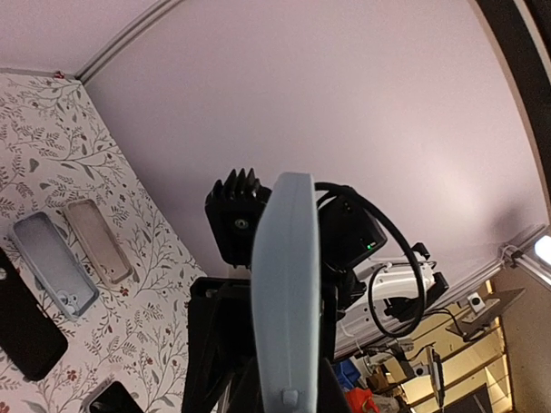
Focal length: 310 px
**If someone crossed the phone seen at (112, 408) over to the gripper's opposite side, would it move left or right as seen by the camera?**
right

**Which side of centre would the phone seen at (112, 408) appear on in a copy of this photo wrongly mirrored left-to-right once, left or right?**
right

